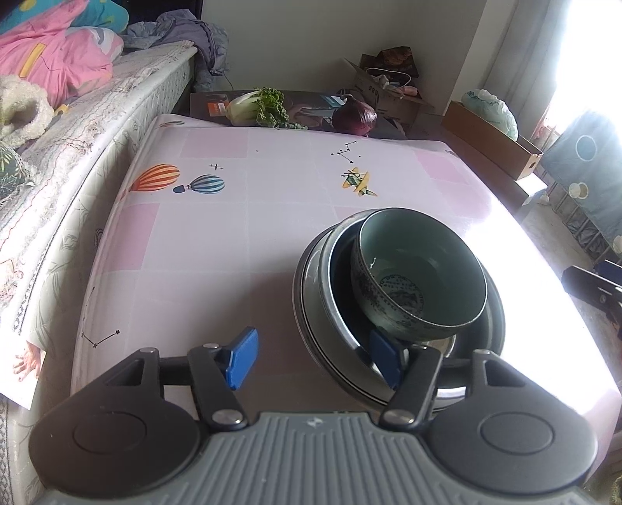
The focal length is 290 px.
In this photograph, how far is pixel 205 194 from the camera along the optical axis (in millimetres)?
317

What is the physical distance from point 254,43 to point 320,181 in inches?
62.12

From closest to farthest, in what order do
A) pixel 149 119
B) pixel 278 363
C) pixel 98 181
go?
pixel 278 363
pixel 98 181
pixel 149 119

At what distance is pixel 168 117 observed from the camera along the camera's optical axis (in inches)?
18.73

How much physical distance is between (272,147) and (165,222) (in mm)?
216

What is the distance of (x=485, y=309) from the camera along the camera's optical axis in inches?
8.83

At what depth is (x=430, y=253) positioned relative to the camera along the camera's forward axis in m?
0.245

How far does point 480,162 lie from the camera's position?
0.899 metres

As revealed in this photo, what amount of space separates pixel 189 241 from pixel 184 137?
0.240 meters

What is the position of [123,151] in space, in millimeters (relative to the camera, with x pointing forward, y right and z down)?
(478, -401, -239)

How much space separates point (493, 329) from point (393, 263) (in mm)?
107

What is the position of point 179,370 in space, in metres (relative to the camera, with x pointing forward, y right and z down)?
(0.085, -0.045, 0.035)

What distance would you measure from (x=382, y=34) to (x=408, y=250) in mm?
1884

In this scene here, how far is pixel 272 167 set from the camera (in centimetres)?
37.8

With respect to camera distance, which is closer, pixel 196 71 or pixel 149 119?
pixel 149 119

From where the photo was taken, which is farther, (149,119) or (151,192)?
(149,119)

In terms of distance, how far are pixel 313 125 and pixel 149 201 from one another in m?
0.462

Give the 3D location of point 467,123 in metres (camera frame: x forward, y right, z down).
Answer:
(0.885, 0.578, -0.532)

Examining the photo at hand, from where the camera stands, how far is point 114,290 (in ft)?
0.704

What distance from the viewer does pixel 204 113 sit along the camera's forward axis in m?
0.582

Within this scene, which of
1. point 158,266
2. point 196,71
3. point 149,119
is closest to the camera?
point 158,266

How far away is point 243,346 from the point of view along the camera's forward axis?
0.371ft

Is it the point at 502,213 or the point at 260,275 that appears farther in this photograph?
the point at 502,213
